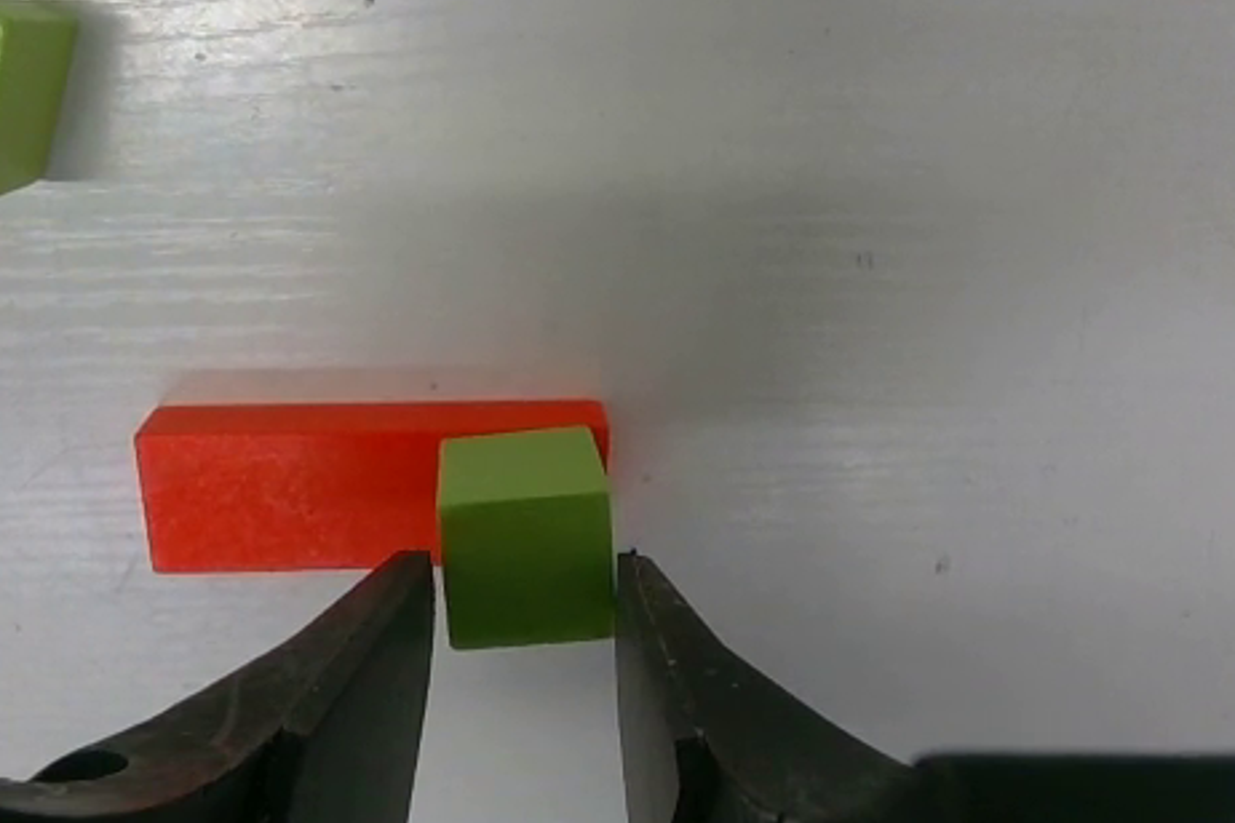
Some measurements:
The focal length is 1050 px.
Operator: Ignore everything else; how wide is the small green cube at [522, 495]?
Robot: I'd say 2.4cm.
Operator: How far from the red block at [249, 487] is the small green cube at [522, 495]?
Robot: Looks like 5.0cm.
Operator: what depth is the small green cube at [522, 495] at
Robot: I'd estimate 14.7cm.
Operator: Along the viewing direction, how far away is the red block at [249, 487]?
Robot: I'd say 16.9cm.
